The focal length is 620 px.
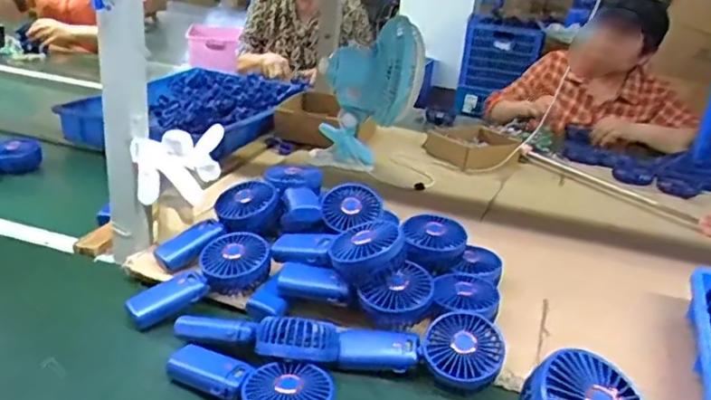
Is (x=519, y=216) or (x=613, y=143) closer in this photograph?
(x=519, y=216)

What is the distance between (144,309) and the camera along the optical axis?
72.9 centimetres

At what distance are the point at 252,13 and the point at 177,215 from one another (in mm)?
1461

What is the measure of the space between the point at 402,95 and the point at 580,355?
873 mm

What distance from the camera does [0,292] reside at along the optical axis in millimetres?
790

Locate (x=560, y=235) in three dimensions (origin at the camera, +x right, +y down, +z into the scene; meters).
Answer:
(0.353, 0.062, 1.067)

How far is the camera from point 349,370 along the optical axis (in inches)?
27.28

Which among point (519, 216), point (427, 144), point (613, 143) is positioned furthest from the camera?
point (613, 143)

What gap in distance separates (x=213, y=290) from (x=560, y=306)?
463mm

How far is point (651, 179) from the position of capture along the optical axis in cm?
132.9

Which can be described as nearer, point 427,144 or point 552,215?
point 552,215

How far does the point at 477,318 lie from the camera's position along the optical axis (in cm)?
70.4

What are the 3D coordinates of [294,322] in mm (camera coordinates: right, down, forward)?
(-65, 130, 655)

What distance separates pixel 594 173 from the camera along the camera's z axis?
4.506ft

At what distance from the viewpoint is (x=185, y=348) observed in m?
0.678

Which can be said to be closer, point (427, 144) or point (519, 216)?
point (519, 216)

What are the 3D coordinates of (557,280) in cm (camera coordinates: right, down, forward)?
(28.7, 11.5, 87.8)

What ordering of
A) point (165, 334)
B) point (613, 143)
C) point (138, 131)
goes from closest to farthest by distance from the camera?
point (165, 334) → point (138, 131) → point (613, 143)

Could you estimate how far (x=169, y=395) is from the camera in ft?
2.091

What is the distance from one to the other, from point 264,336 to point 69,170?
2.567ft

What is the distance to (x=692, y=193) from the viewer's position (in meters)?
1.298

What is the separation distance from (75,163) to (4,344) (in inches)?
25.26

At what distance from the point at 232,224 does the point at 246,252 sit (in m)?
0.084
